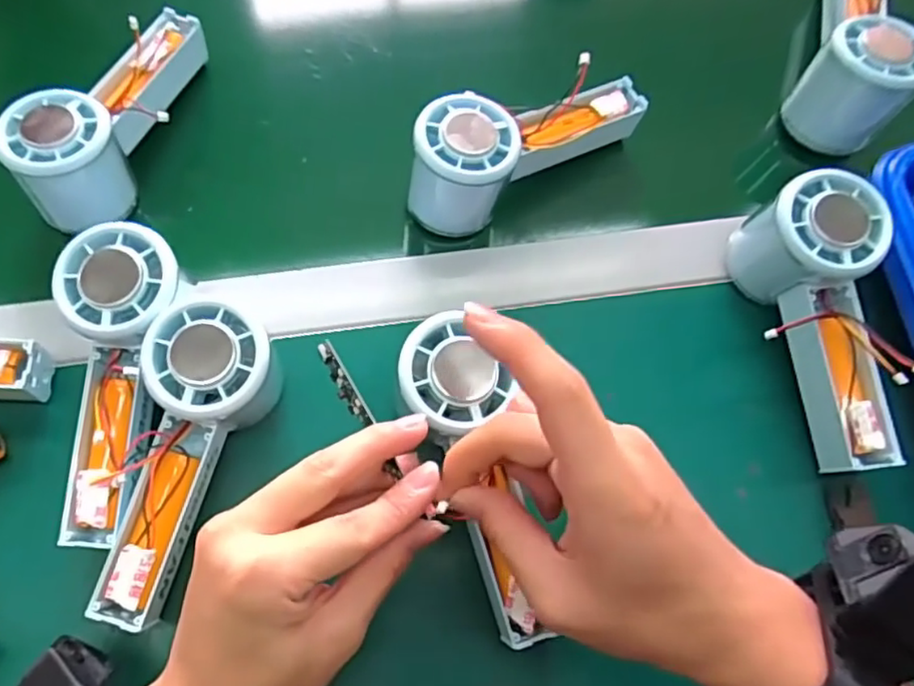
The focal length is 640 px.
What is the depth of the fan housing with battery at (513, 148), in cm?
37.8
